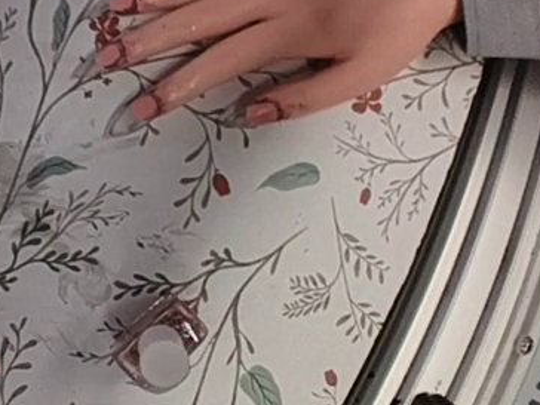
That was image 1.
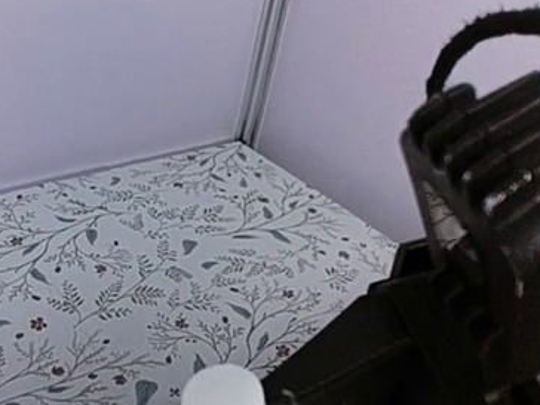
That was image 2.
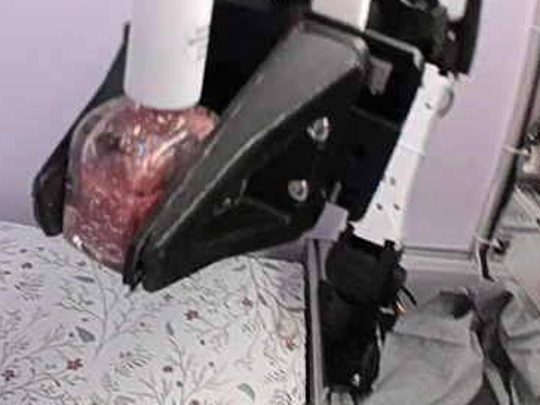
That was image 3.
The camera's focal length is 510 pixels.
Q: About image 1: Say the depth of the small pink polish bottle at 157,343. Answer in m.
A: 0.149
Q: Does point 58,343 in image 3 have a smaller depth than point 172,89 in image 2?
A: Yes
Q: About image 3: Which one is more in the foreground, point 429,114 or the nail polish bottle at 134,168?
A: nail polish bottle at 134,168
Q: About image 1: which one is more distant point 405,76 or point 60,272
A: point 405,76
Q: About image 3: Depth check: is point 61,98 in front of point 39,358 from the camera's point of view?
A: No
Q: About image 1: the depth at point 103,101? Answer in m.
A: 0.214
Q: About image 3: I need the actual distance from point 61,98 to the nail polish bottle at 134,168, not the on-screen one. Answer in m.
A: 0.685
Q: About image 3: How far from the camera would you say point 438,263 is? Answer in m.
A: 0.787
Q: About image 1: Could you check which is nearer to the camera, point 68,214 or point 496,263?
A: point 68,214
